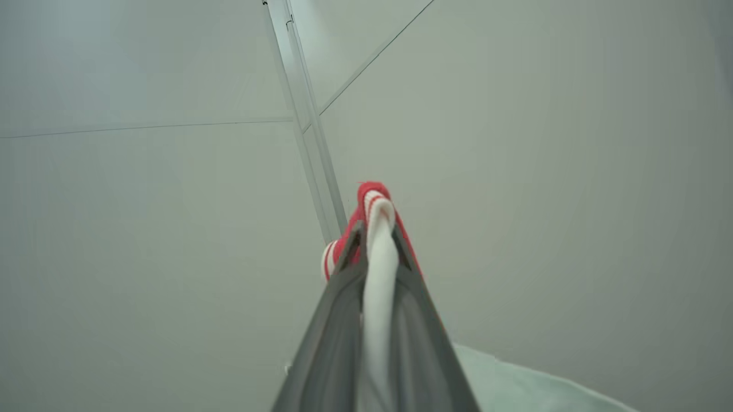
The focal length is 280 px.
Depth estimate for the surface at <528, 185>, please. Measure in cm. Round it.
52

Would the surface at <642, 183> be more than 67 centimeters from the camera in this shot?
nope

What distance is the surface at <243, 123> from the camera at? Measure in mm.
913

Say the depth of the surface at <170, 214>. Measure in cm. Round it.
78

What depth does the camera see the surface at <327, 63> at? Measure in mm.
892

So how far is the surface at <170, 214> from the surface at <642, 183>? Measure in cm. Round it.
102

